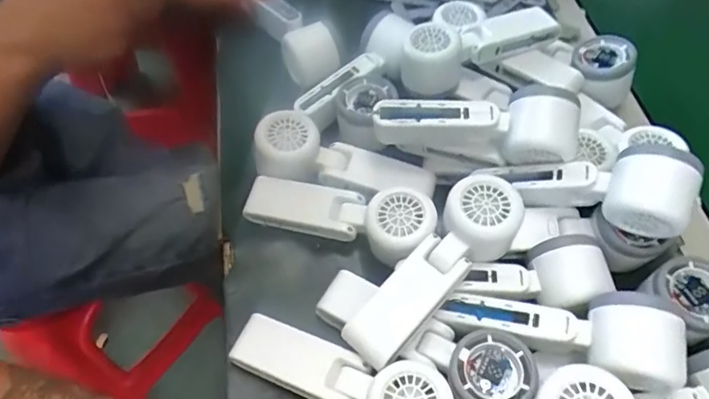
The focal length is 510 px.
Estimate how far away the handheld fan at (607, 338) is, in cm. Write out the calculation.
Edges: (446, 300), (687, 377)
Real size ~ 18.2 cm
Apparent size = sqrt((687 - 446)**2 + (377 - 300)**2) = 253 px
Depth = focal length * real size / apparent size = 510 * 18.2 / 253 = 36.7 cm
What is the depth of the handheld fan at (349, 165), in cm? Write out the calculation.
Edges: (253, 137), (434, 175)
Real size ~ 16.5 cm
Apparent size = sqrt((434 - 253)**2 + (175 - 137)**2) = 185 px
Depth = focal length * real size / apparent size = 510 * 16.5 / 185 = 45.5 cm
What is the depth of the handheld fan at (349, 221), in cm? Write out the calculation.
Edges: (255, 180), (426, 235)
Real size ~ 15.3 cm
Apparent size = sqrt((426 - 255)**2 + (235 - 180)**2) = 180 px
Depth = focal length * real size / apparent size = 510 * 15.3 / 180 = 43.4 cm
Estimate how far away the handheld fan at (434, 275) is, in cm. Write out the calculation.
Edges: (508, 182), (367, 363)
Real size ~ 17.3 cm
Apparent size = sqrt((508 - 367)**2 + (363 - 182)**2) = 229 px
Depth = focal length * real size / apparent size = 510 * 17.3 / 229 = 38.5 cm
